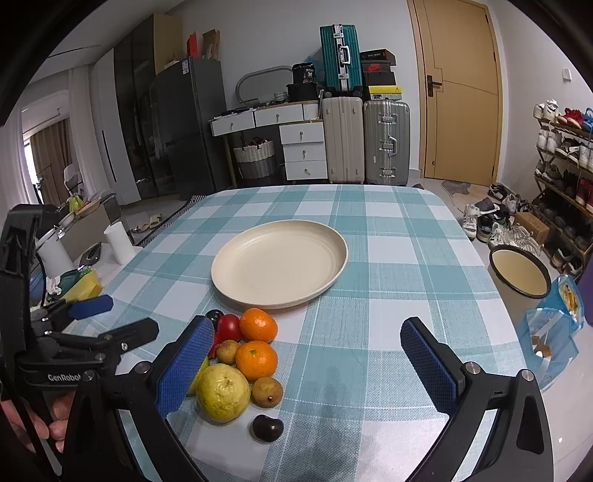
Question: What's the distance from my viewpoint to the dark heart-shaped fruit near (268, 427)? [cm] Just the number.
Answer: 14.0

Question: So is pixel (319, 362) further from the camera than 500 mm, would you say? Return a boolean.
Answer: False

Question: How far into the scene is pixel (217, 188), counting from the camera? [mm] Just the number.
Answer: 2015

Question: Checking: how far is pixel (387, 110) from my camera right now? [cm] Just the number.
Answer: 133.5

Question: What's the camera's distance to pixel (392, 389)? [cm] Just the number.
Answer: 17.6

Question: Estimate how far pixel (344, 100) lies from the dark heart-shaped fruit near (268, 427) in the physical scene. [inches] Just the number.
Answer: 71.2

